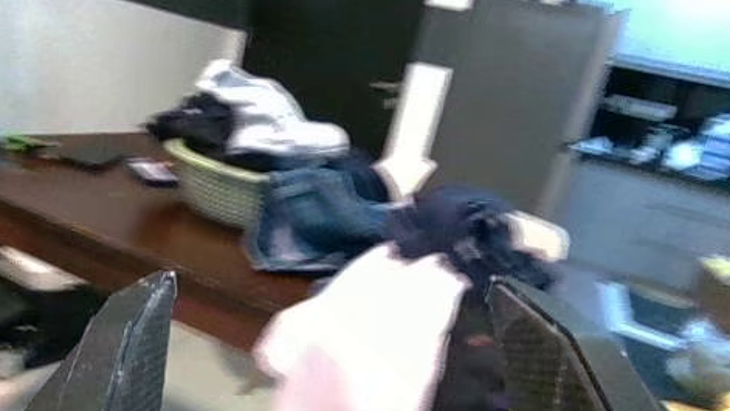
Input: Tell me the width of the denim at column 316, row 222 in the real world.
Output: about 15.6 cm
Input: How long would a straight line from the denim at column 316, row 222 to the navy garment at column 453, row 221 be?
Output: about 15.7 cm
